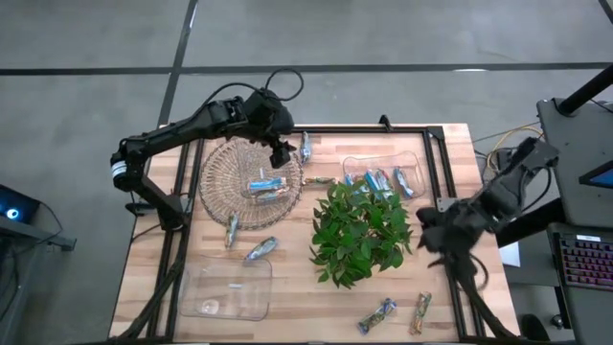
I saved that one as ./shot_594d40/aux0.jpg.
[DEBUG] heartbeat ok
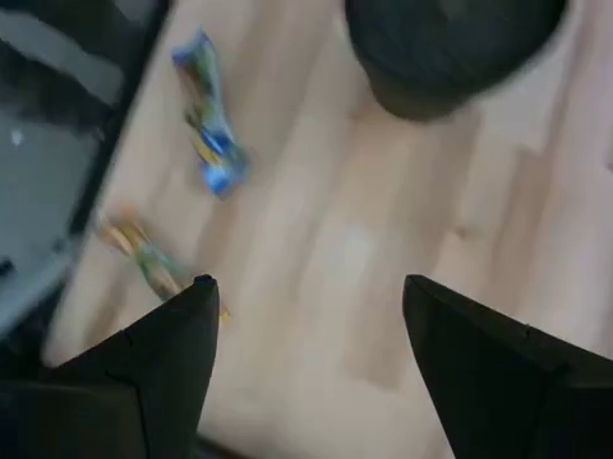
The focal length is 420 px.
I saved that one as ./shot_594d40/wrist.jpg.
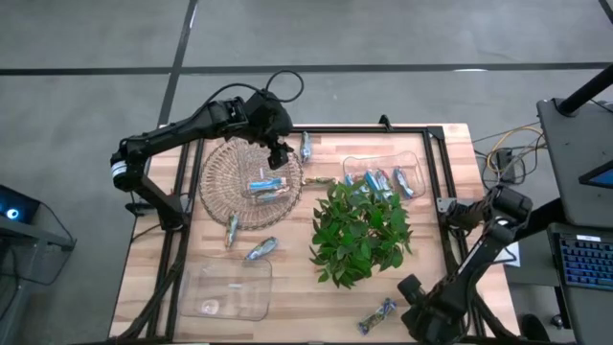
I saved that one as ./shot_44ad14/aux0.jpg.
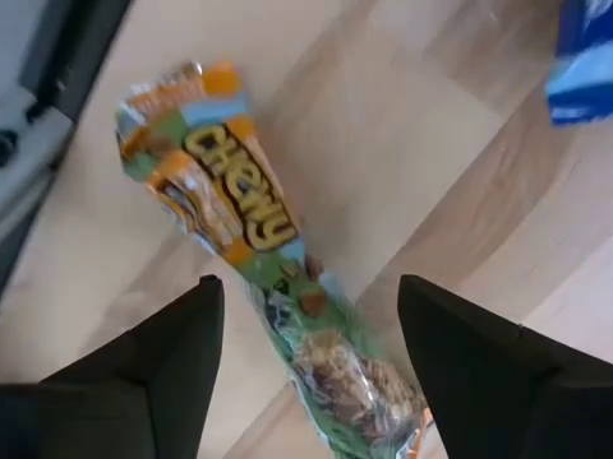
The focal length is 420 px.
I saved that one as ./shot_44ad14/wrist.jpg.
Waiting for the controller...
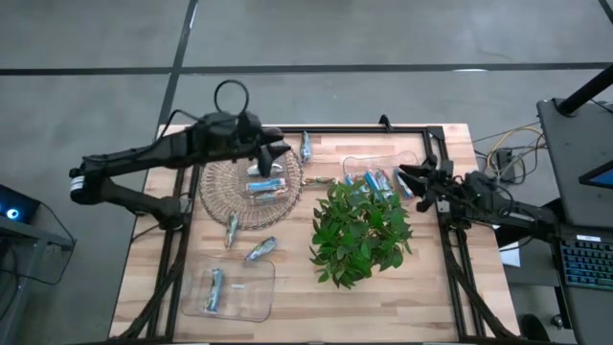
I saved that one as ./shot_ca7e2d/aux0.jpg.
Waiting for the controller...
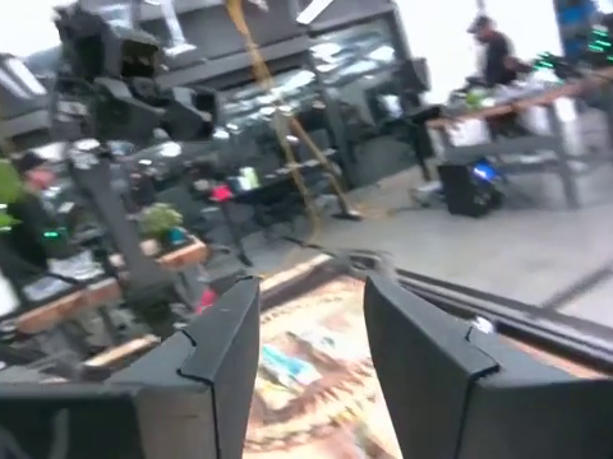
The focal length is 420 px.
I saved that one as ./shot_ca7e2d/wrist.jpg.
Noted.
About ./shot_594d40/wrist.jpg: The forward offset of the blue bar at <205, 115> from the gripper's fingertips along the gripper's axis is 0.23m.
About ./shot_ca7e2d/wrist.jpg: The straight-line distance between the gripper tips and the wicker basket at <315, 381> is 0.42m.
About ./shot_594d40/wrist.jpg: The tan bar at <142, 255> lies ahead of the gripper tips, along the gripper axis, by 0.21m.
